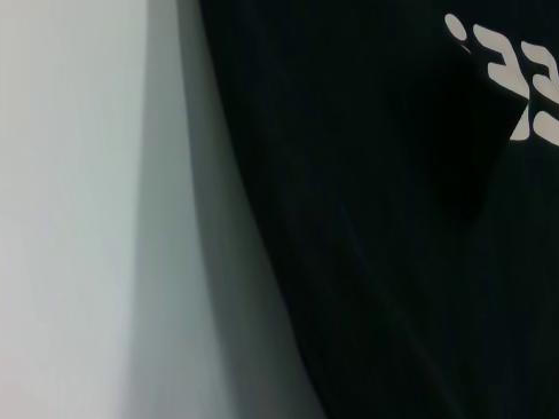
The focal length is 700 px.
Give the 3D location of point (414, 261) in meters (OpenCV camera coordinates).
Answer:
(0.046, 0.018, 0.241)

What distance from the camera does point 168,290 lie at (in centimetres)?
18.3

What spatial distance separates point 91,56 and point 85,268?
0.058 metres

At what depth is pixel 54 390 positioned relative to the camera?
0.157 meters

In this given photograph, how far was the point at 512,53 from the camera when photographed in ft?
1.071

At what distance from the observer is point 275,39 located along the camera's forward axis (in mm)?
223

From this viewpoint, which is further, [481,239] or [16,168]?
[481,239]

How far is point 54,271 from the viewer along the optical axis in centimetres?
16.4

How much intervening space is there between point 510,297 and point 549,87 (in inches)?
4.73

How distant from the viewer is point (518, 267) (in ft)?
0.930

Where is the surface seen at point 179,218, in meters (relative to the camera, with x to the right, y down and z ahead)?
(-0.027, 0.002, 0.190)

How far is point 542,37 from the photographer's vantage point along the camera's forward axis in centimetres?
35.1

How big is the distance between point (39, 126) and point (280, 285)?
3.15 inches

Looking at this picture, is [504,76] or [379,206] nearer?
[379,206]

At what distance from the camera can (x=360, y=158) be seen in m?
0.236

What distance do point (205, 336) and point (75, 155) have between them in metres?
0.058
